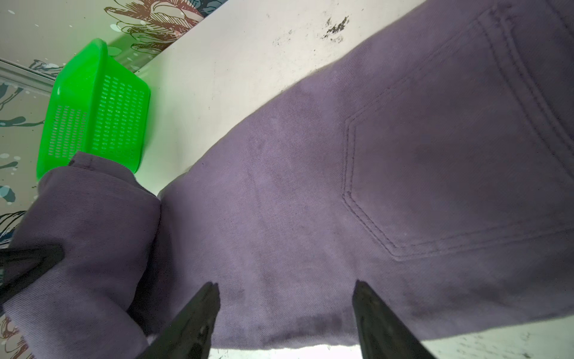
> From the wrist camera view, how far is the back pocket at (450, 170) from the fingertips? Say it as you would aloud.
six inches
